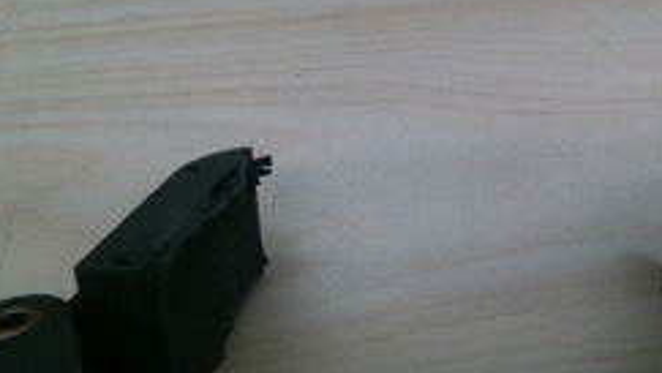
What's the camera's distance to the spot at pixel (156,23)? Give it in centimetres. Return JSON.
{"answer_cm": 13.9}
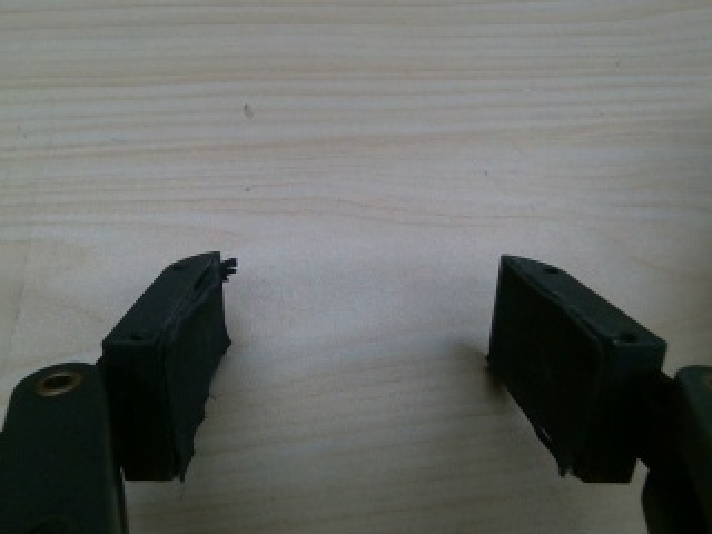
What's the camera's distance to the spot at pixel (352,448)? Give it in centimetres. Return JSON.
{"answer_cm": 10.0}
